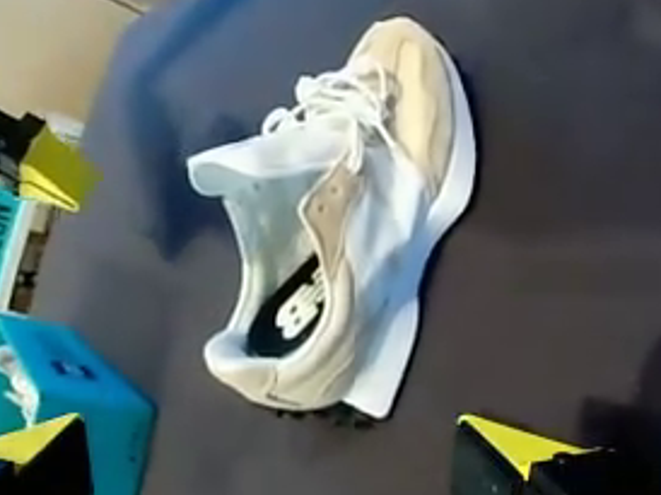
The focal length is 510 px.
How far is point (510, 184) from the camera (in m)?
0.30
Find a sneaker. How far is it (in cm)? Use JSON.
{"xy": [338, 223], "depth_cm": 27.4}
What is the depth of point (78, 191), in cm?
23.9
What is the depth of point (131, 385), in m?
0.59
